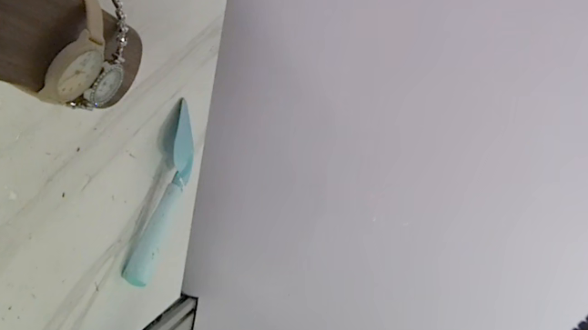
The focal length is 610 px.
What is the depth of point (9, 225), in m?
0.421
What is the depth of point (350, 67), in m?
0.843
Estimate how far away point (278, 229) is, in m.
0.853
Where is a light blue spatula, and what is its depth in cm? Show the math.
Pixel: (143, 257)
Endpoints: (135, 286), (190, 124)
Size in the image = √((190 - 135)² + (286 - 124)²) = 171 px
Actual size ≈ 17.1 cm
Distance from the camera = focal length · actual size / size in the image = 610 · 17.1 / 171 = 61.0 cm
